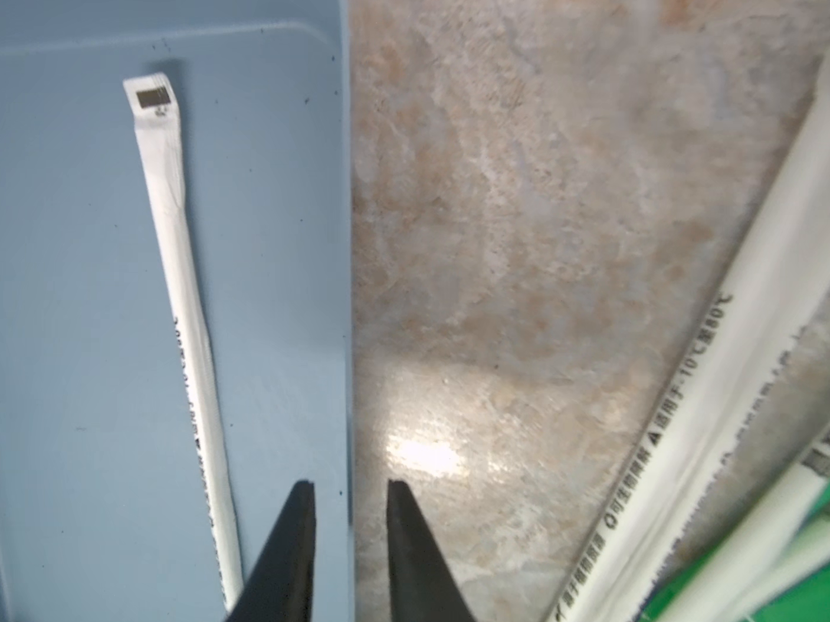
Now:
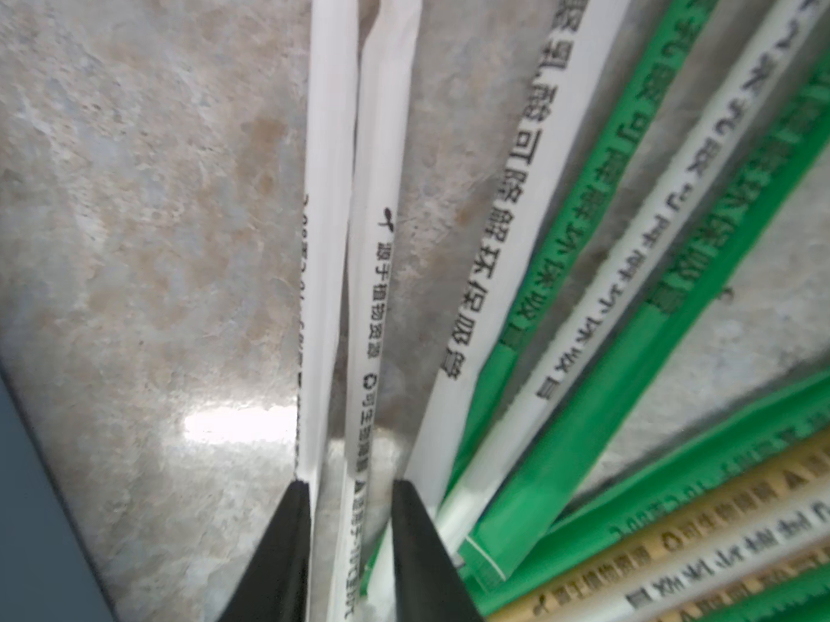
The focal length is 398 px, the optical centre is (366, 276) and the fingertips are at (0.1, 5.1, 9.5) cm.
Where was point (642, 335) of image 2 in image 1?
out of view
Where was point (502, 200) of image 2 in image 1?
out of view
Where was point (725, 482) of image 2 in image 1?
out of view
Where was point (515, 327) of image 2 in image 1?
out of view
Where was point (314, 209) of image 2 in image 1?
[738, 309]
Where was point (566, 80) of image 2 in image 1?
out of view
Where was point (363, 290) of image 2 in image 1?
[750, 383]
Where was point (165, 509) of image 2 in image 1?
[450, 512]
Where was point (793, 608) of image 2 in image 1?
out of view
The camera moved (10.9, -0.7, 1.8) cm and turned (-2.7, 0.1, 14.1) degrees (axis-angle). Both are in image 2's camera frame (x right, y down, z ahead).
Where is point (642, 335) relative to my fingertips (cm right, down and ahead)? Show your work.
In image 1: out of view, so can't triangulate
Depth by eye ≈ 8.7 cm
Right of the camera = (x − centre x) × depth ÷ focal length = (642 − 366) × 8.7 ÷ 398 = 6.0 cm
Down from the camera = (y − centre y) × depth ÷ focal length = (335 − 276) × 8.7 ÷ 398 = 1.3 cm
From the fingertips = (right, down, depth) − fingertips = (6.0, 1.3, 8.7) − (0.1, 5.1, 9.5) = (5.9, -3.8, -0.8) cm
Would the fingertips close on that exact spot? no
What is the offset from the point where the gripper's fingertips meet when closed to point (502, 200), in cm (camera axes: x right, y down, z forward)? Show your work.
In image 1: out of view, so can't triangulate
Depth by eye ≈ 8.3 cm
Right of the camera = (x − centre x) × depth ÷ focal length = (502 − 366) × 8.3 ÷ 398 = 2.8 cm
Down from the camera = (y − centre y) × depth ÷ focal length = (200 − 276) × 8.3 ÷ 398 = -1.6 cm
From the fingertips = (right, down, depth) − fingertips = (2.8, -1.6, 8.3) − (0.1, 5.1, 9.5) = (2.7, -6.7, -1.2) cm
Would the fingertips close on that exact spot? no
